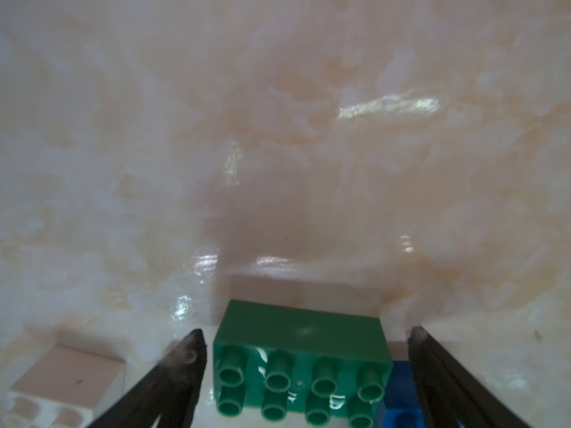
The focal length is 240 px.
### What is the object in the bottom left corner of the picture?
A whitish toy brick

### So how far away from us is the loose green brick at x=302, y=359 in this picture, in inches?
Depth: 3.3 in.

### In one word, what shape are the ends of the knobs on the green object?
Round

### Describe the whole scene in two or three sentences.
A green toy brick with studs sits between two dark gripper fingers at the bottom of the view. A whitish brick is at the lower left and part of a blue one shows at the lower right. They rest on a shiny, cream-coloured surface with a marbled pattern.

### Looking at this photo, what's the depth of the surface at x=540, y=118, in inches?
The depth is 2.7 in.

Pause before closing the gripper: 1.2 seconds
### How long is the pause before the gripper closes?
1.2 seconds

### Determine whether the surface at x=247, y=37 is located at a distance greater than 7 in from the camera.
nope

